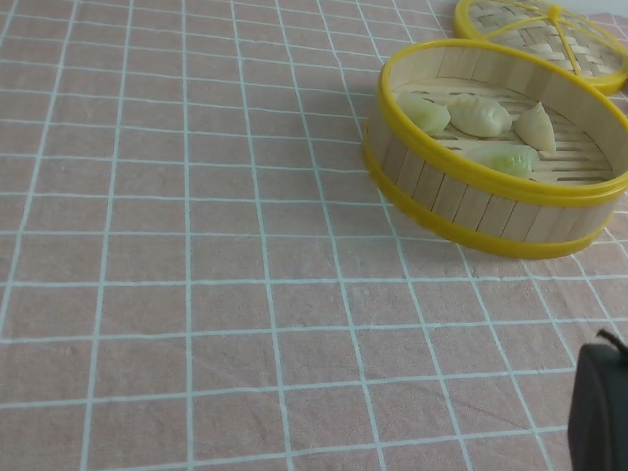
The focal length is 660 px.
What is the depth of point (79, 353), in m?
0.355
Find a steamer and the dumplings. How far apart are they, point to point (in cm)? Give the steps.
Steamer: pixel (499, 216), depth ~ 48.2 cm
Dumplings: pixel (478, 114), depth ~ 56.0 cm
Gap across the image ~ 8.8 cm
Depth gap = 56.0 - 48.2 = 7.8 cm
Total distance = sqrt(gap across the image**2 + depth gap**2) = sqrt(8.8**2 + 7.8**2) = 11.8 cm
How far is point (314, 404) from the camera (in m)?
0.368
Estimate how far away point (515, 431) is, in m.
0.391
